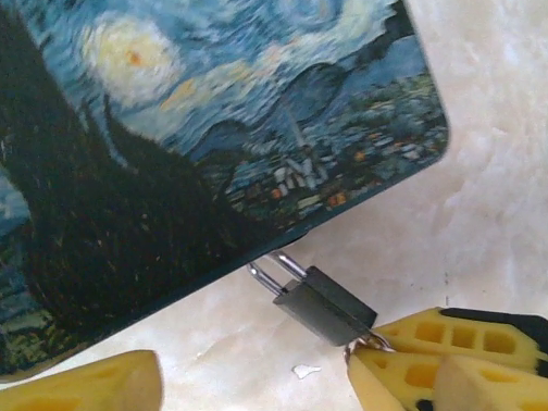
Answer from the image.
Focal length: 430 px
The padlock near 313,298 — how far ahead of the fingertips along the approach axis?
0.047 m
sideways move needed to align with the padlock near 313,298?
right: 0.005 m
